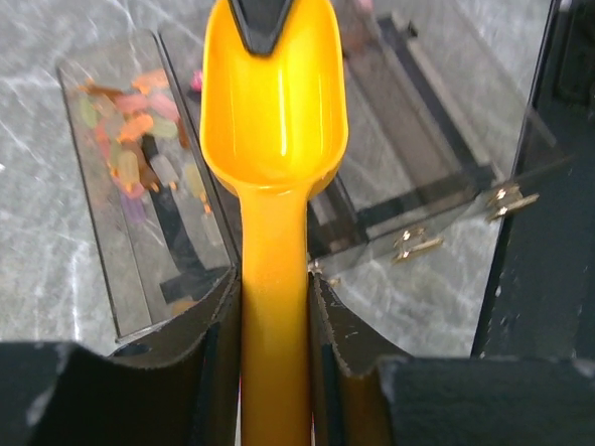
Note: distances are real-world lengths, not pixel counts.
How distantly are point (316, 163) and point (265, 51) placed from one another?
0.07 m

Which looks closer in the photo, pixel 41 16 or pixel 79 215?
pixel 79 215

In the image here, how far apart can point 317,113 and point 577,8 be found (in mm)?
391

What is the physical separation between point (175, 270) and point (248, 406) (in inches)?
7.93

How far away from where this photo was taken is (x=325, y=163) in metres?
0.15

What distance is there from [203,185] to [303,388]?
237 millimetres

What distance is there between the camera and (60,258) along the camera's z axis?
308 mm

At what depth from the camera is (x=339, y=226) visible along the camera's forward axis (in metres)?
0.32

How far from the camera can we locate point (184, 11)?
1.308 ft

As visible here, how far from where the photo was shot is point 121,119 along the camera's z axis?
33.8 cm

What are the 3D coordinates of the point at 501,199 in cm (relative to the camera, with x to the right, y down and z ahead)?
(14.9, -1.7, 28.8)

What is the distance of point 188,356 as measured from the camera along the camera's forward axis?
0.07 m

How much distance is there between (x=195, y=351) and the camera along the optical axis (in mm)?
73

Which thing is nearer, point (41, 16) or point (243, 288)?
point (243, 288)

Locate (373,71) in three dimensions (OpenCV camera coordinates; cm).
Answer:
(7.1, -14.3, 37.5)

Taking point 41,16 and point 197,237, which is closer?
point 197,237

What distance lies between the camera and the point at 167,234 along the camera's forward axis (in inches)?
12.39

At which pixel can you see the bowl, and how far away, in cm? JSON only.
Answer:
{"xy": [275, 110], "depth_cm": 18.4}
